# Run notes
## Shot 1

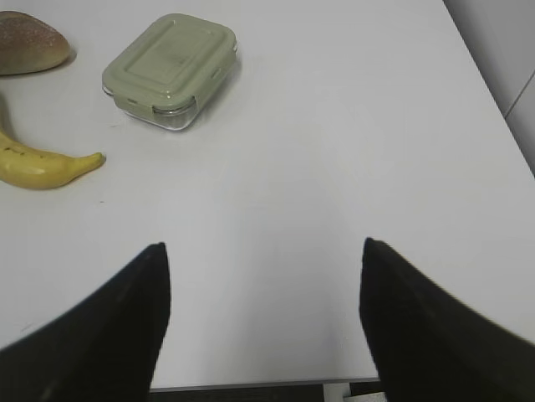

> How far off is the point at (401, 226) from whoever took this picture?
387 mm
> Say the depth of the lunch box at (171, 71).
420 mm
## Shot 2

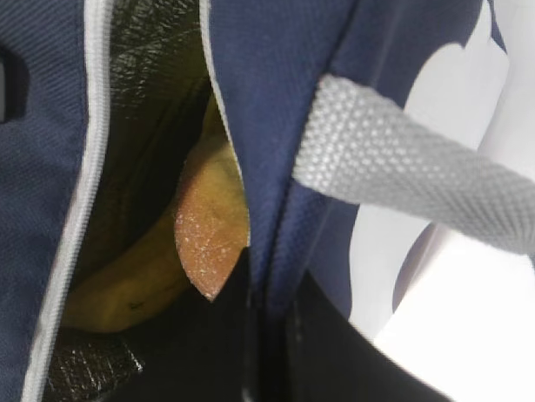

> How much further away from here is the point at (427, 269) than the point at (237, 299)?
189 mm
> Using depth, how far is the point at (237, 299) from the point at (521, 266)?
232 mm
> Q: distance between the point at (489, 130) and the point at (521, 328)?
120 mm
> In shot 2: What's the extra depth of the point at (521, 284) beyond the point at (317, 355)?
187 mm
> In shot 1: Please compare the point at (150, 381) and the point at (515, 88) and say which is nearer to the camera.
The point at (150, 381)
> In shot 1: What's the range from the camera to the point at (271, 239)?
378 mm
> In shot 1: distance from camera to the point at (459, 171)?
424 mm
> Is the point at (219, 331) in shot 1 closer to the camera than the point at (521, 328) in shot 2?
No
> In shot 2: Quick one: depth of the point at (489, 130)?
268 mm
